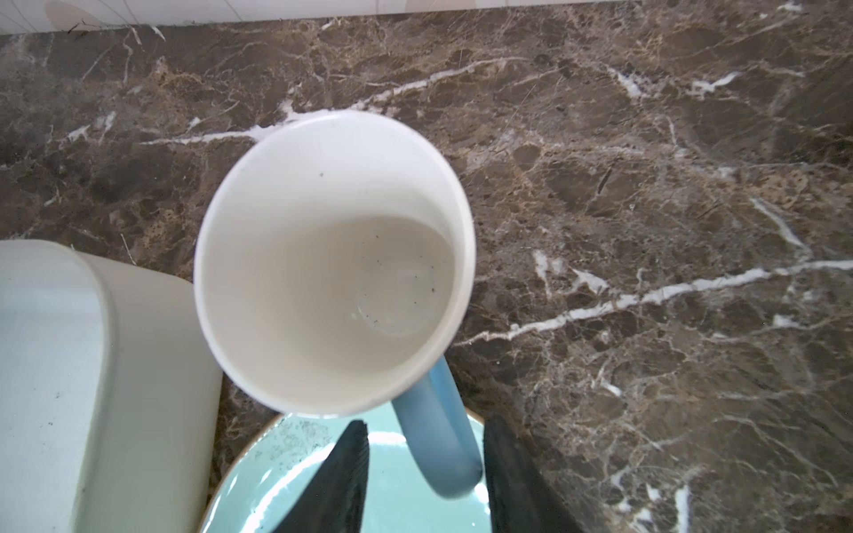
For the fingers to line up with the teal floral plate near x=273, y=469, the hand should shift 8.2 centimetres to the left.
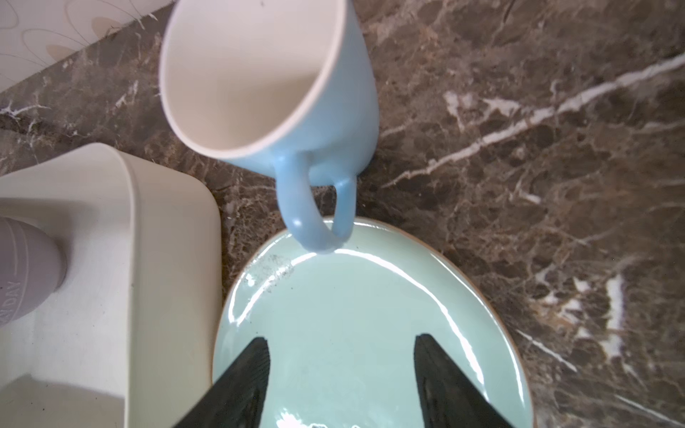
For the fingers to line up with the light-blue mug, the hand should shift 2.9 centimetres to the left.
